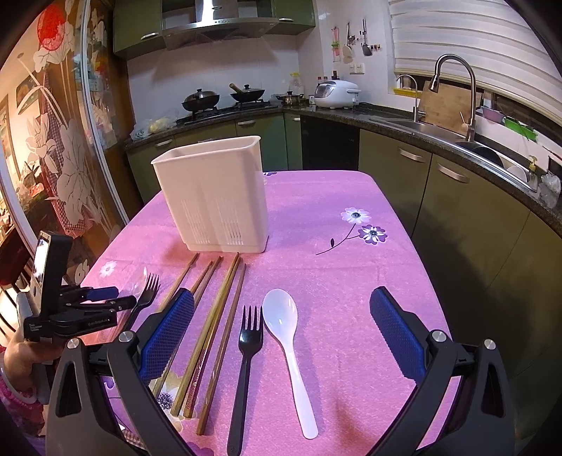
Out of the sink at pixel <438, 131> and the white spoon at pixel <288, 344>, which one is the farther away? the sink
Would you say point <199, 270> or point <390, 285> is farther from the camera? point <199, 270>
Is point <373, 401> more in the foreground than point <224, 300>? yes
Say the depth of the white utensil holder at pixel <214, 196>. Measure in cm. 25.8 centimetres
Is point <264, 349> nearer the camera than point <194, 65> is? yes
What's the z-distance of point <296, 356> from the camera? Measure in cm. 18.9 centimetres
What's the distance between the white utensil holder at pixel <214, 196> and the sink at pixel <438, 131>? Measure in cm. 110.4 centimetres
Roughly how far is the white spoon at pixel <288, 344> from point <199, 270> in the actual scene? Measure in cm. 17.2 centimetres
